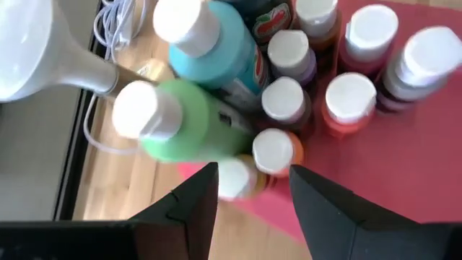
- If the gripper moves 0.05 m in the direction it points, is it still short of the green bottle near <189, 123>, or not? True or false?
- false
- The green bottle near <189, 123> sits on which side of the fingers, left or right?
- left
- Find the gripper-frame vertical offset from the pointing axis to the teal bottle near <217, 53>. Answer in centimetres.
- up 5.2 cm
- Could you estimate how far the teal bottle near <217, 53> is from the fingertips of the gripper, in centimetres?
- about 6.7 cm
